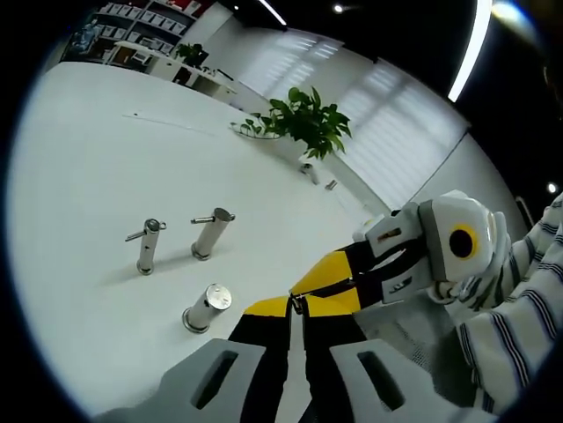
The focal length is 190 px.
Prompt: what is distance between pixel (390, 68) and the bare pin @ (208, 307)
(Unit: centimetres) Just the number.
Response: 323.3

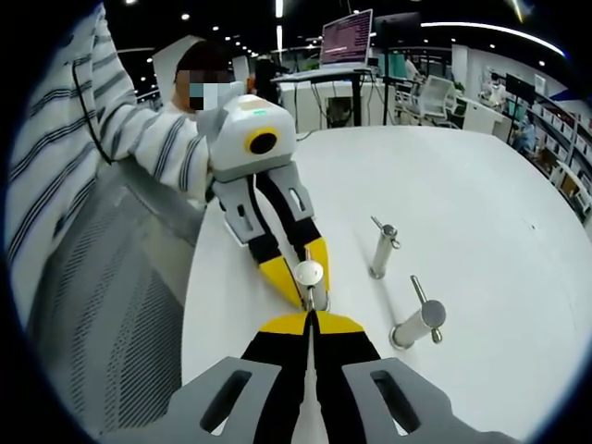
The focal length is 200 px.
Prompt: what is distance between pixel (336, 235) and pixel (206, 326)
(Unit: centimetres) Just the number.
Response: 17.9

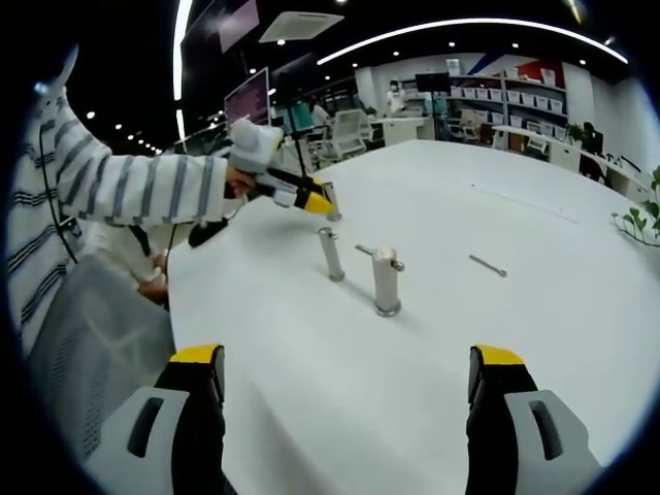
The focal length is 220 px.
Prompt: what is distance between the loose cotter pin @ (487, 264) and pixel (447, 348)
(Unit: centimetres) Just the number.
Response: 12.2

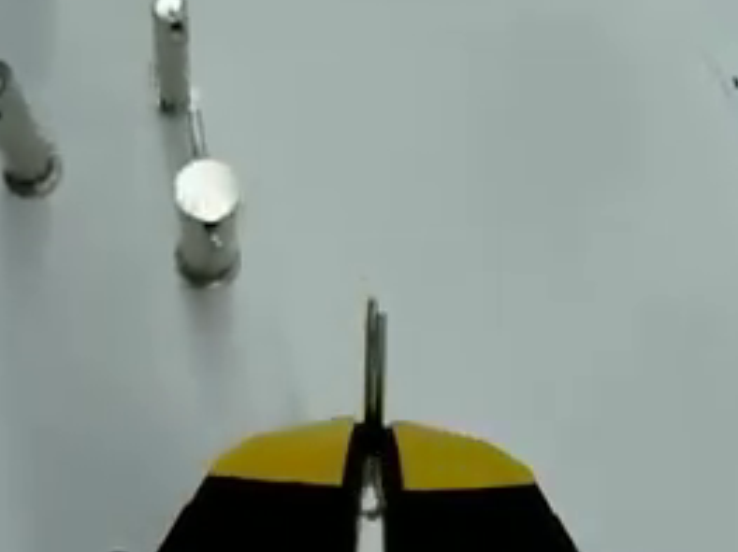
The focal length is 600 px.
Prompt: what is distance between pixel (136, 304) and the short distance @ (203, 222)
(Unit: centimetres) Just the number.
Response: 6.9

